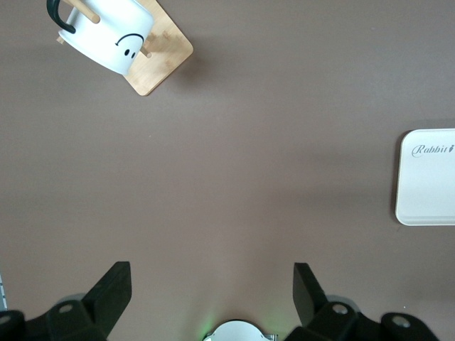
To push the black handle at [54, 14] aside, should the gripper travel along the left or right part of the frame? left
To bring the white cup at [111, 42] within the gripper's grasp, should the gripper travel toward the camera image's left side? yes
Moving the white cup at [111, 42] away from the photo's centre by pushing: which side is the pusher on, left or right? right
